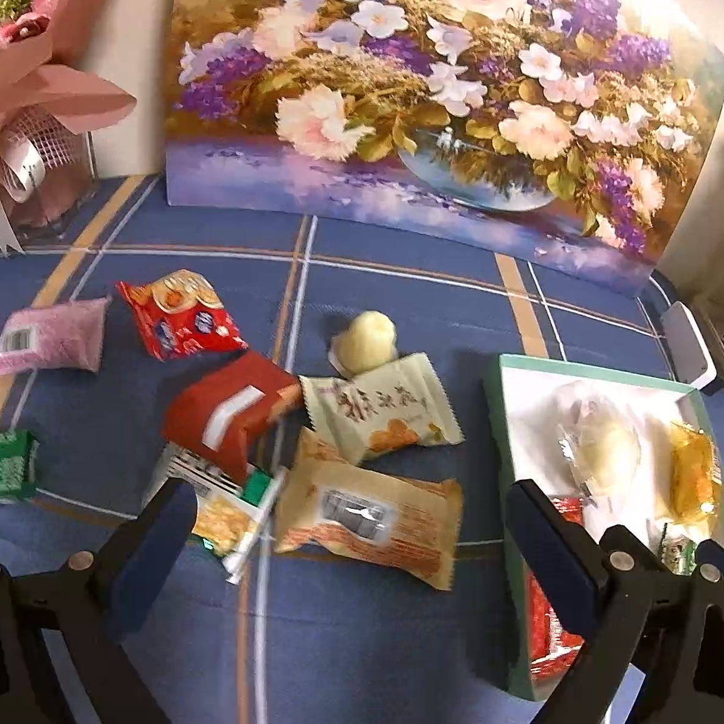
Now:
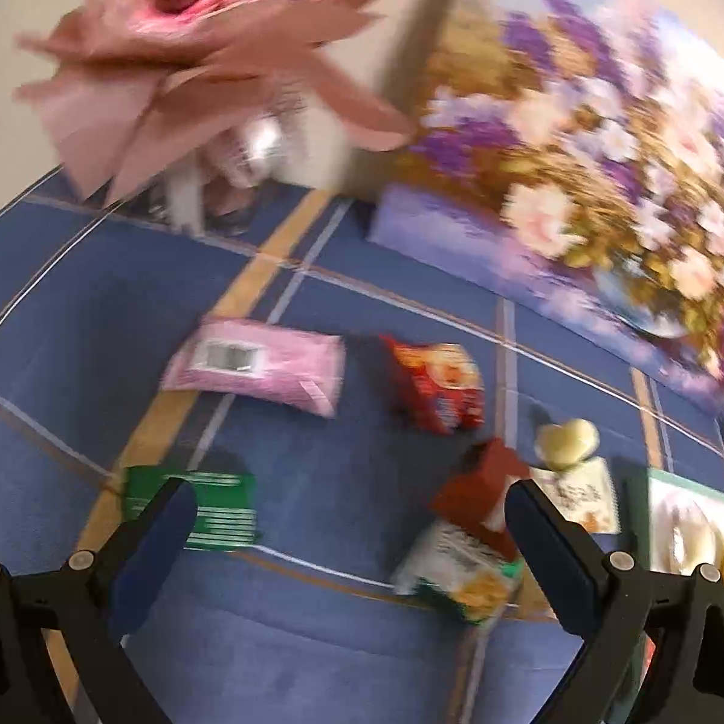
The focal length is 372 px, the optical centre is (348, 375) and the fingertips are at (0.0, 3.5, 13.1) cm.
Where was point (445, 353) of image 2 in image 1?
[169, 280]
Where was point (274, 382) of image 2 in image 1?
[43, 351]
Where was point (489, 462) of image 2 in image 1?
[212, 376]
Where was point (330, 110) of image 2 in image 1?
[64, 114]
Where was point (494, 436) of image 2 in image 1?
[257, 352]
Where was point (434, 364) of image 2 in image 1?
[156, 294]
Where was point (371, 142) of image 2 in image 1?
[112, 122]
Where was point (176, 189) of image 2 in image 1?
out of view
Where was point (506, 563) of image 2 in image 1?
[238, 485]
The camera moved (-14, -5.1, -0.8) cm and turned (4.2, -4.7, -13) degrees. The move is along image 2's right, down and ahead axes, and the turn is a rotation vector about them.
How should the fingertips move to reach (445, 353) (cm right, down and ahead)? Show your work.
Same point in image 1: (169, 280)
Lens distortion: too large to triangulate
Depth by eye ≈ 22.7 cm
Right of the camera ≈ 6.1 cm
Down from the camera ≈ -1.4 cm
From the fingertips = (right, down, depth) - fingertips = (6.1, -1.4, 22.7) - (0.0, 3.5, 13.1) = (6.1, -4.9, 9.6) cm
Would closing now pinch that exact spot? no
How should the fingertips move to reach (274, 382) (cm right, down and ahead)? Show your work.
Same point in image 1: (43, 351)
Lens distortion: too large to triangulate
Depth by eye ≈ 22.0 cm
Right of the camera = (x - centre x) * depth / focal length = (274 - 348) * 22.0 / 372 = -4.4 cm
Down from the camera = (y - centre y) * depth / focal length = (382 - 375) * 22.0 / 372 = 0.4 cm
From the fingertips = (right, down, depth) - fingertips = (-4.4, 0.4, 22.0) - (0.0, 3.5, 13.1) = (-4.4, -3.1, 8.9) cm
Would closing now pinch that exact spot? no
